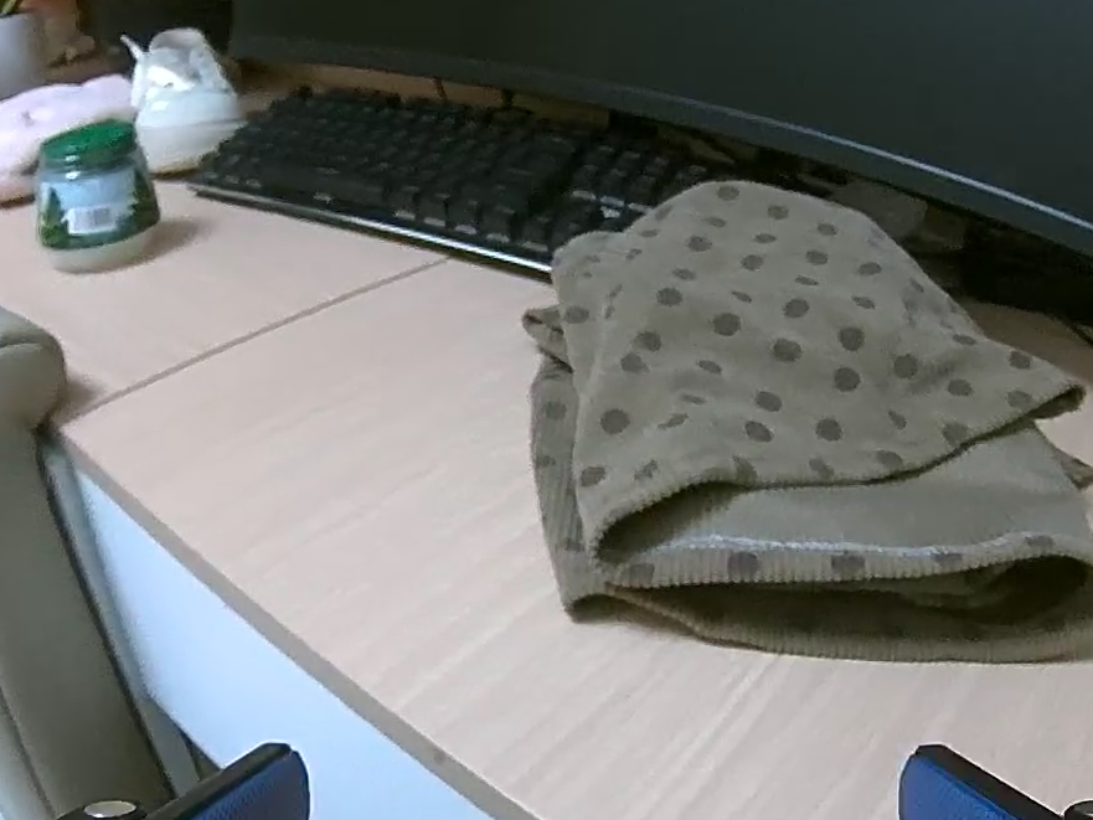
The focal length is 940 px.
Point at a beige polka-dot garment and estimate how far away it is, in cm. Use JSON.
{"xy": [787, 450], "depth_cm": 29.3}
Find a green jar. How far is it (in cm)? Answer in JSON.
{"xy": [98, 197], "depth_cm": 46.2}
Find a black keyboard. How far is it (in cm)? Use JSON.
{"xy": [505, 186], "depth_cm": 51.1}
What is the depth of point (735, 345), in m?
0.32
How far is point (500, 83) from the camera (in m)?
0.53
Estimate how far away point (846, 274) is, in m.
0.35
